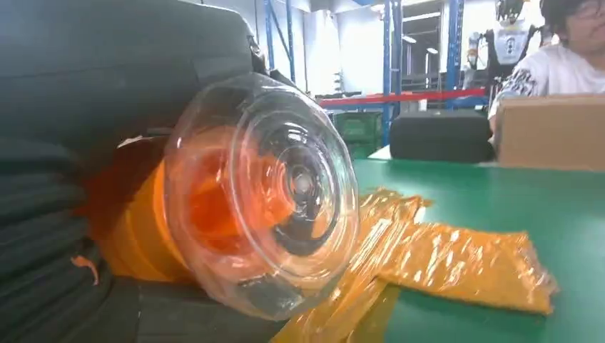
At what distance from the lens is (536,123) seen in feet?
1.95

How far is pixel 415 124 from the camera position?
71.8cm

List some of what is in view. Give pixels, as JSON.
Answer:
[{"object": "person", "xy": [563, 50]}]

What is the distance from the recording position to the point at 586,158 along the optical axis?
56.9 cm

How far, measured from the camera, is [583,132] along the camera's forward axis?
56.3 centimetres

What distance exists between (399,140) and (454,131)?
0.402ft

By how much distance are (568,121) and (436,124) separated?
23.6 centimetres

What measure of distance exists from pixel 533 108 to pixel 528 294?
1.638 ft

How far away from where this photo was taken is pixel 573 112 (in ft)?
1.85

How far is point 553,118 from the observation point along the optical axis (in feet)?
1.90

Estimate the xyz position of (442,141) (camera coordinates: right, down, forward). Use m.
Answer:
(0.311, -0.073, 0.695)

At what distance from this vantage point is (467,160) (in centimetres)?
68.1

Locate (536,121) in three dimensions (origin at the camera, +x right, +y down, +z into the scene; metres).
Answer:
(0.452, -0.102, 0.594)

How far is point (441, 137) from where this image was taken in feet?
2.28
